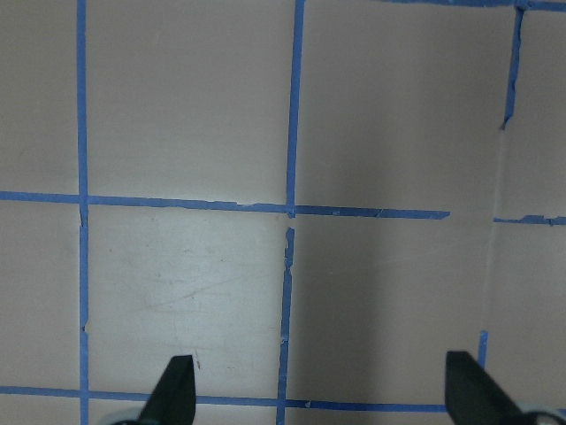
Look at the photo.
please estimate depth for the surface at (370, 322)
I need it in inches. 19.3 inches
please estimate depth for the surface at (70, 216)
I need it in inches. 18.6 inches
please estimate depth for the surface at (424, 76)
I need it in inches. 18.0 inches
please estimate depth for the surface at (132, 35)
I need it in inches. 17.7 inches
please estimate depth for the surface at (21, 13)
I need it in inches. 17.6 inches
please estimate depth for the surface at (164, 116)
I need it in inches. 18.1 inches
